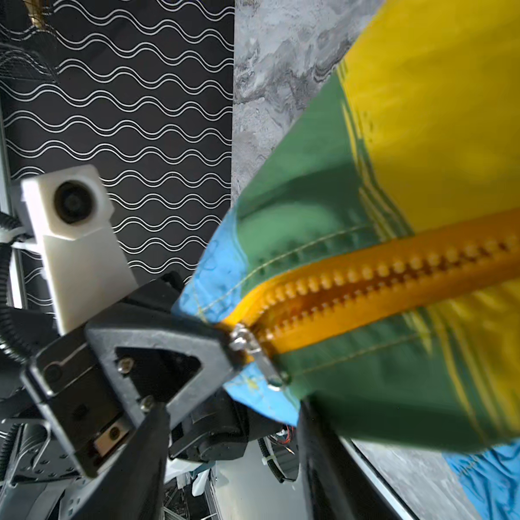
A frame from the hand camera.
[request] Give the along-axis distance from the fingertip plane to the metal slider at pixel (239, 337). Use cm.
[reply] ~1.9 cm
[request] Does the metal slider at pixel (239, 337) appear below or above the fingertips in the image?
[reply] above
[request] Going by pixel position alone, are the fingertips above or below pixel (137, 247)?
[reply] below
